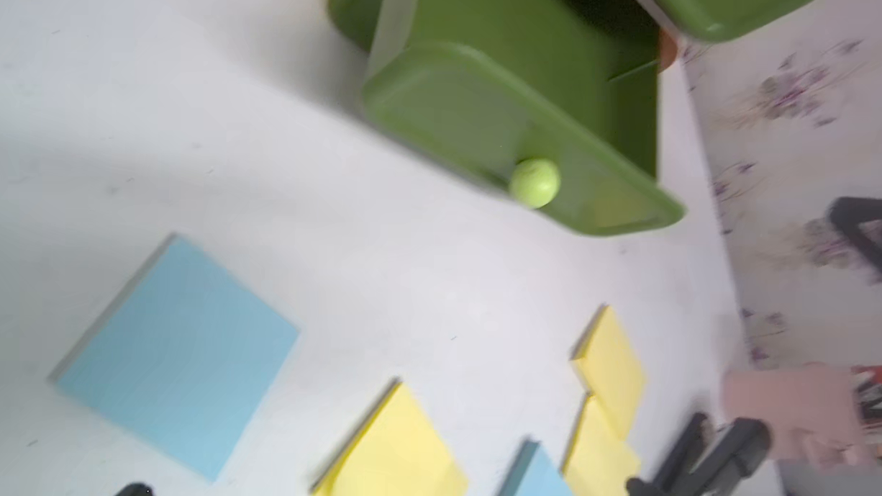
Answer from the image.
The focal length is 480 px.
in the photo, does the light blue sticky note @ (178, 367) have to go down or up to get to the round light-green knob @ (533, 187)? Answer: Up.
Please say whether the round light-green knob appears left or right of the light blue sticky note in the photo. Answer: Right.
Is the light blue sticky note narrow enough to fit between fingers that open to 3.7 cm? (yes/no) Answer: No.
